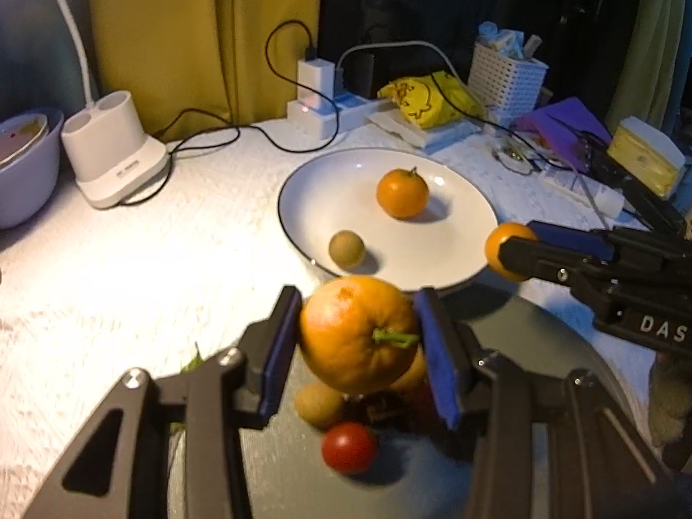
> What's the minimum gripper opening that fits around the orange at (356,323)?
4.0 centimetres
